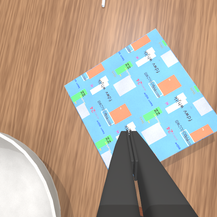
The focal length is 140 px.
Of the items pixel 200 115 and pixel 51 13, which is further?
pixel 51 13

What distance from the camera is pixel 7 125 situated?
198 mm

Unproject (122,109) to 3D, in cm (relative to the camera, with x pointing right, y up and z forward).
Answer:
(1.5, -0.1, 14.3)

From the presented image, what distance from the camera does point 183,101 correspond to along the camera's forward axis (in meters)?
0.132

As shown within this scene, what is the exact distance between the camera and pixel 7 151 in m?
0.180

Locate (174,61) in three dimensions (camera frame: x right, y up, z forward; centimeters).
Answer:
(6.7, 4.8, 13.8)

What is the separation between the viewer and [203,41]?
0.519 ft

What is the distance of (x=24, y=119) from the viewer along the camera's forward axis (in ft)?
0.636

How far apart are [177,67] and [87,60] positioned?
4.39 inches

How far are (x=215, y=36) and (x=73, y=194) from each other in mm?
255

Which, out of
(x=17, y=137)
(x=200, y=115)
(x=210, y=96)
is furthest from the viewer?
(x=17, y=137)

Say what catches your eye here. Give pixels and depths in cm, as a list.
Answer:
- bowl (8,178): 18.5 cm
- box (143,100): 14.0 cm

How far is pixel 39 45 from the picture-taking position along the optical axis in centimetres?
20.1

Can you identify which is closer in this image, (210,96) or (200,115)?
(200,115)

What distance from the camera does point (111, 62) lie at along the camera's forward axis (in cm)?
15.0

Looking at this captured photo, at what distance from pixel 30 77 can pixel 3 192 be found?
156 mm

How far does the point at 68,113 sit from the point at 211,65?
0.602 ft

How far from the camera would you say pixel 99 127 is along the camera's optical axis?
0.146 m
